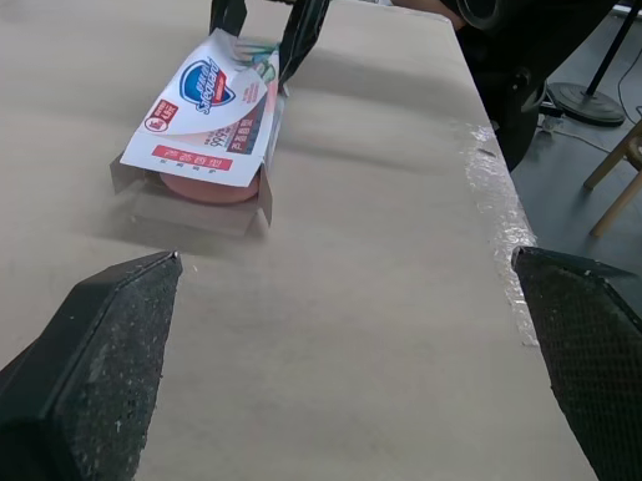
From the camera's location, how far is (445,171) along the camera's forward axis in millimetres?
307

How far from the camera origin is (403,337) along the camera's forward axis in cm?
20.2

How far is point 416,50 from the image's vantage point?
46.9 cm

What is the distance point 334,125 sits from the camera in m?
0.331

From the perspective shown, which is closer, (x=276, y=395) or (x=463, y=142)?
(x=276, y=395)

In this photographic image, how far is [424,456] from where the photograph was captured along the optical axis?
0.540 ft

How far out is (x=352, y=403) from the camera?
6.93 inches

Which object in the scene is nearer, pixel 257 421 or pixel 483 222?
pixel 257 421

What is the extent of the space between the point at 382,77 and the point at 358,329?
268mm

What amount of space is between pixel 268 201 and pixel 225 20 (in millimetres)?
137

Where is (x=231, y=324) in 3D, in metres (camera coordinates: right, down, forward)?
(-0.036, 0.033, 0.195)

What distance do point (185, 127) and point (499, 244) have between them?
17.1 centimetres

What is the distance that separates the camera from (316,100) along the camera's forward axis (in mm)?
357

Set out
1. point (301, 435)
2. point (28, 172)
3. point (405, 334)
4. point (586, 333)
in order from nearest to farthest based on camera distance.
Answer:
point (586, 333) < point (301, 435) < point (405, 334) < point (28, 172)

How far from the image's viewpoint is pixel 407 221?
26.2 centimetres

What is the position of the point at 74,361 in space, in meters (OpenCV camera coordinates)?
(-0.031, 0.015, 0.061)

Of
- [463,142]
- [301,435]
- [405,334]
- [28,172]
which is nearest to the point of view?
[301,435]

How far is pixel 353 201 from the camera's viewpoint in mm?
269

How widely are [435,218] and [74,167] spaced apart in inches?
7.74

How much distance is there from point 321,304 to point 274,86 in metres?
0.123

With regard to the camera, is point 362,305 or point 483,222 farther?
point 483,222

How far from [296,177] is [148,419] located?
20.9 cm

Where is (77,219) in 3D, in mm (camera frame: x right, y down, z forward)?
(-115, -10, 231)
